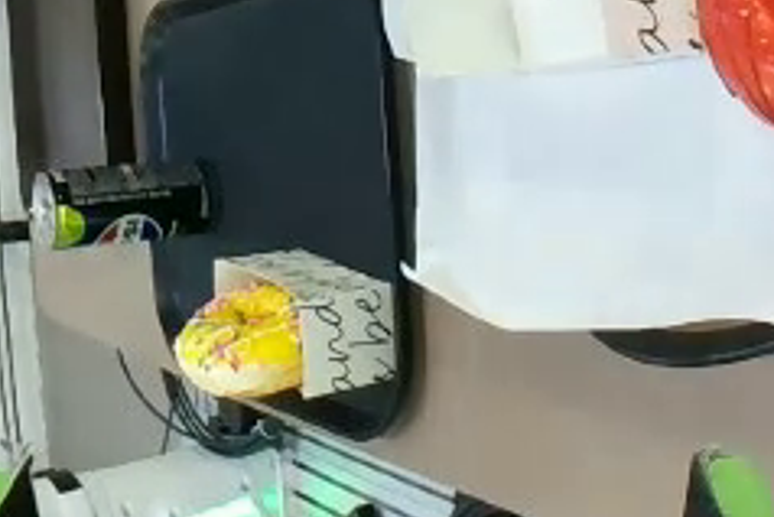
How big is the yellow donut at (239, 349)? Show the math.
Actual size: about 5.4 cm
Edge pixels: (224, 292), (250, 393)
Size in the image = sqrt((250 - 224)^2 + (393 - 292)^2) = 104 px
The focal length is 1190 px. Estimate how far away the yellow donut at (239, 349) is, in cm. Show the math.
Depth = focal length * actual size / size in the image = 1190 * 5.4 / 104 = 61.8 cm
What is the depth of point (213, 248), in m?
0.75
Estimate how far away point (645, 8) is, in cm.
34.3
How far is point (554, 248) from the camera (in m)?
0.43
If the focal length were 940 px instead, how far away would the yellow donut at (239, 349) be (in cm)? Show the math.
Depth = focal length * actual size / size in the image = 940 * 5.4 / 104 = 48.8 cm
